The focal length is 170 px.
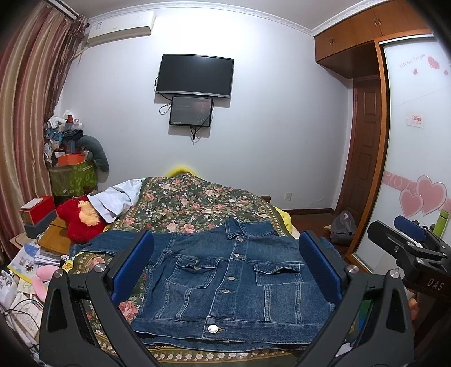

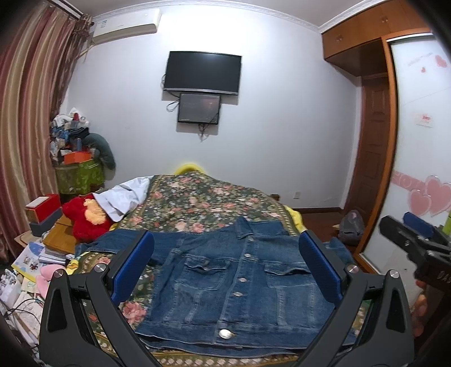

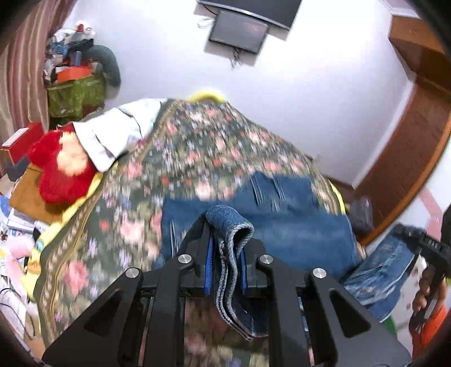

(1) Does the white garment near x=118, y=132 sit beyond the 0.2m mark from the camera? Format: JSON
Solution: {"estimate": true}
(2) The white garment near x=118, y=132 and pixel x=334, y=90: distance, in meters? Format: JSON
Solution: {"estimate_m": 1.72}
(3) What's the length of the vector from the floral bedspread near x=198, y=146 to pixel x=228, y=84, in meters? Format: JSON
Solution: {"estimate_m": 0.99}
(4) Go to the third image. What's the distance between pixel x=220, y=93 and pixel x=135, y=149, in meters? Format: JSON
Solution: {"estimate_m": 1.10}
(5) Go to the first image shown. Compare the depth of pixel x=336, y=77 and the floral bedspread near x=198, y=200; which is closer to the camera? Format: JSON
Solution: {"estimate": "floral bedspread near x=198, y=200"}
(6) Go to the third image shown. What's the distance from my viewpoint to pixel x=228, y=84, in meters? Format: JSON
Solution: {"estimate_m": 1.27}
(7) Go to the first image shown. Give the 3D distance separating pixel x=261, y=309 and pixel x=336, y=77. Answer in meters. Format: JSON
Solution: {"estimate_m": 2.66}
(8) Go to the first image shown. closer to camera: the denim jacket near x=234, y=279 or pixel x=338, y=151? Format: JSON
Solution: {"estimate": "denim jacket near x=234, y=279"}
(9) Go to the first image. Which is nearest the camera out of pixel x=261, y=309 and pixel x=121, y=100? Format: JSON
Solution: {"estimate": "pixel x=261, y=309"}
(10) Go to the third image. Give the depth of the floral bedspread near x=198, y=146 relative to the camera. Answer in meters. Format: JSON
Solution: {"estimate_m": 0.56}
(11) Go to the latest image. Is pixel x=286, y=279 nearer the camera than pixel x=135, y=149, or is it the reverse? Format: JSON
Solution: {"estimate": "pixel x=286, y=279"}
